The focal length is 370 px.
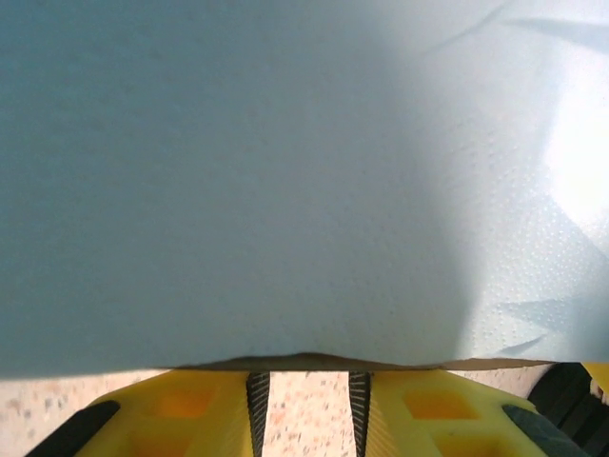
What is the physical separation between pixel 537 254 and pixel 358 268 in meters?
0.040

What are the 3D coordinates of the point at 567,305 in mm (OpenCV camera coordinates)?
(63, 18, 87)

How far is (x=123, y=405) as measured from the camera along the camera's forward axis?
6.2cm

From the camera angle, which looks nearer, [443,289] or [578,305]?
[443,289]

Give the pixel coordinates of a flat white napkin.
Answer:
(286, 171)

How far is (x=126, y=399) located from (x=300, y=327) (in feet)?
0.106

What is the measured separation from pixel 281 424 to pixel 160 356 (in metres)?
0.111

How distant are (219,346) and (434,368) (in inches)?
1.67

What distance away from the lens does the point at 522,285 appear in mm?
76

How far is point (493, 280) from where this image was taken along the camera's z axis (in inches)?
2.83

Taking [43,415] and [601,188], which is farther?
[43,415]

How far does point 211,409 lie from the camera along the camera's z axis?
0.061 m

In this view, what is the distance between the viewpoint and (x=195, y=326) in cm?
6.2

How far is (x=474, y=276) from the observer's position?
6.9cm

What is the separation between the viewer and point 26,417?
0.323 feet

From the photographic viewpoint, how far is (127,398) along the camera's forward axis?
6.4cm

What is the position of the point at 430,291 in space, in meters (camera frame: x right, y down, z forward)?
(0.023, 0.012, 0.068)
